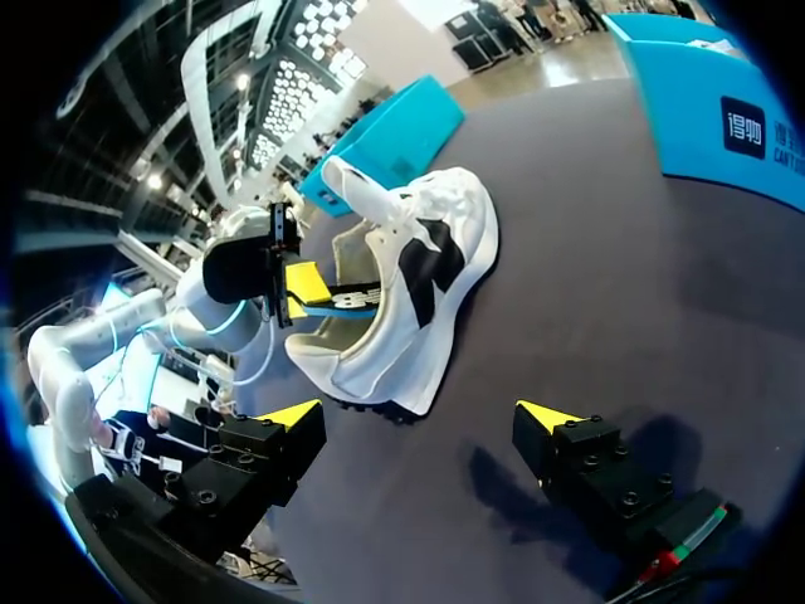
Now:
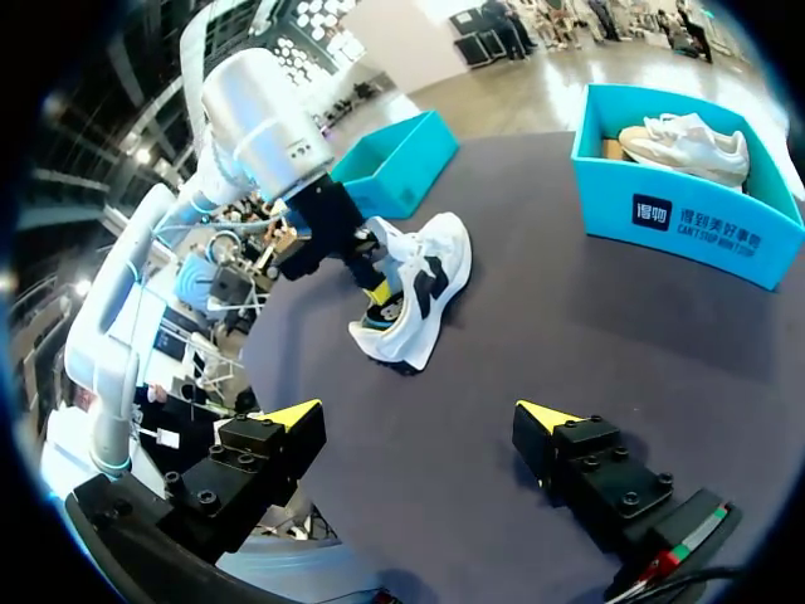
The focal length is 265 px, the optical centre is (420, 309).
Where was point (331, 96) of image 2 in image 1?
[337, 114]
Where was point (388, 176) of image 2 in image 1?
[374, 144]
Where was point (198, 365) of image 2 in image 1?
[211, 388]
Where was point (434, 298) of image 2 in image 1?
[441, 289]
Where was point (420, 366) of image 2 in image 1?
[423, 408]
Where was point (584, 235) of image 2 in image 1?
[661, 177]
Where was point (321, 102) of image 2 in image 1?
[328, 121]
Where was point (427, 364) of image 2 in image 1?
[434, 402]
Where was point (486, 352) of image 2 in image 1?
[540, 381]
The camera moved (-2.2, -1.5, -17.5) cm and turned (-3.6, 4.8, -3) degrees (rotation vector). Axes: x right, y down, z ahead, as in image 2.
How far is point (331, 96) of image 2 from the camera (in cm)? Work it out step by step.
In image 1: (337, 114)
Lens distortion: too large to triangulate
Estimated depth ≈ 497.1 cm
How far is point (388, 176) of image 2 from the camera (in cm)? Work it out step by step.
In image 1: (374, 144)
Lens distortion: too large to triangulate
Estimated depth ≈ 53.7 cm
